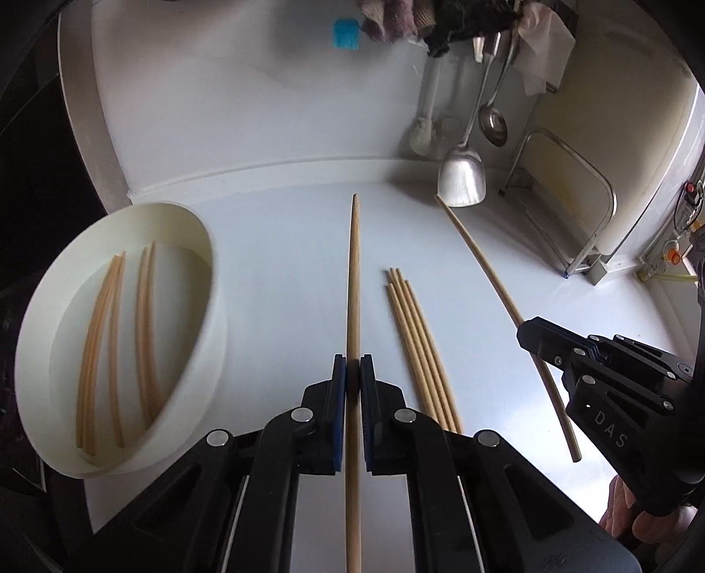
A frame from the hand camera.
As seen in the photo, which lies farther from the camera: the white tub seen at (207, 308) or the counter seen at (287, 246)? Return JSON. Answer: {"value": "counter"}
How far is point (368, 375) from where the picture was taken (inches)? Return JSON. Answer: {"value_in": 4.0}
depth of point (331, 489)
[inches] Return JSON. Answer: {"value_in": 6.7}
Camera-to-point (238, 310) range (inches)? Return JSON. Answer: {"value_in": 10.1}
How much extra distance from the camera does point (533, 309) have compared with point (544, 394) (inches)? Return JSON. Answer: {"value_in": 2.6}
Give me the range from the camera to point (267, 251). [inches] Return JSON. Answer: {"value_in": 12.1}
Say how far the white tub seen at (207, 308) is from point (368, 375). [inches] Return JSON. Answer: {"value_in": 4.8}
